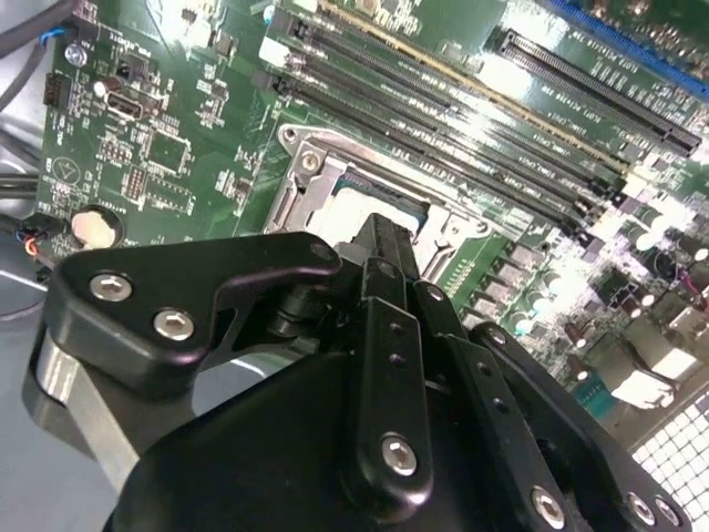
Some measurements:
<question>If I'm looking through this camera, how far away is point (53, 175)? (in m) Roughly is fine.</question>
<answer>about 0.20 m</answer>
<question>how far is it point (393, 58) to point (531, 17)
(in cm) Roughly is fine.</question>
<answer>about 5 cm</answer>
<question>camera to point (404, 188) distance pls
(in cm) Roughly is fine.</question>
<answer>about 19 cm</answer>
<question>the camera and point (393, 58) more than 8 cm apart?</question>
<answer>yes</answer>
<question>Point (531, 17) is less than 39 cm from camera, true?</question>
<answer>yes</answer>
